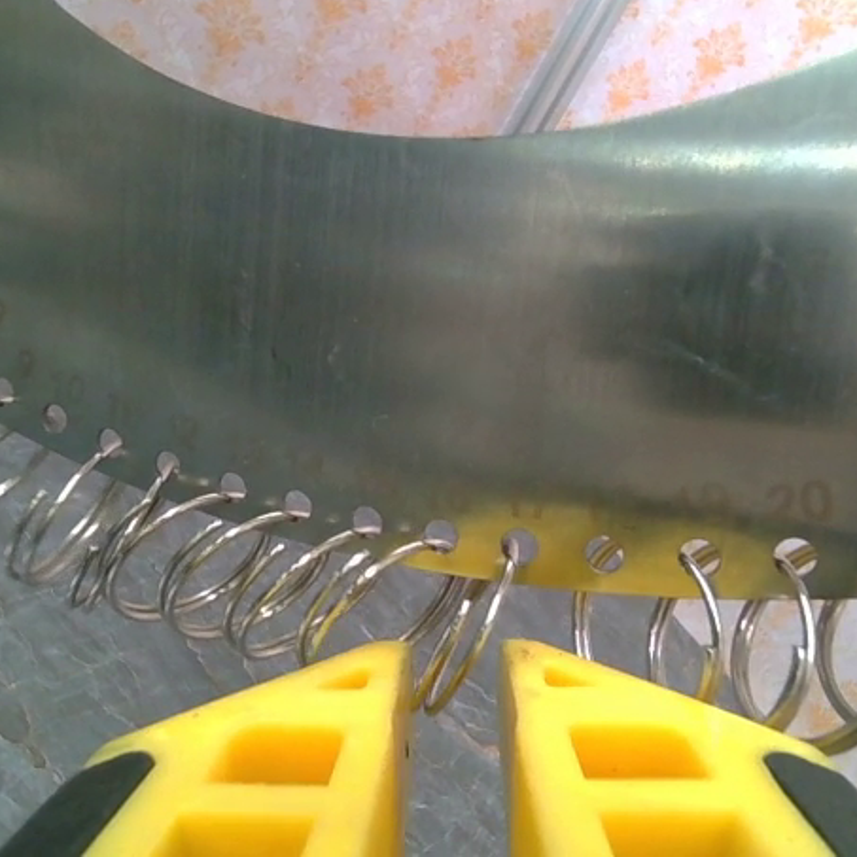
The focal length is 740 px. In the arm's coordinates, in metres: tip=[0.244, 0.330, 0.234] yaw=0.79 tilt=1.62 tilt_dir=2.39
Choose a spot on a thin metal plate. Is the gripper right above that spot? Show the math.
Thin metal plate: pixel (750, 318)
Going straight down, the gripper lands at: (460, 675)
Error right in the image ≈ 0.002 m
Error up in the image ≈ 0.001 m
Image right, in the arm's axes = (cos(yaw), sin(yaw)) = (cos(0.79), sin(0.79)) = (0.704, 0.710)
Image up, in the arm's axes = (-sin(yaw), cos(yaw)) = (-0.710, 0.704)
Move = error right × image right + error up × image up = 0.002 × (0.704, 0.710) + 0.001 × (-0.710, 0.704) = (0.001, 0.002) m
Target = tip + move = (0.244, 0.330) + (0.001, 0.002) = (0.245, 0.332) m
Length of the move = √(0.001² + 0.002²) = 0.002 m
Lined up (within 0.02 m)? 0.002 < 0.02, so yes
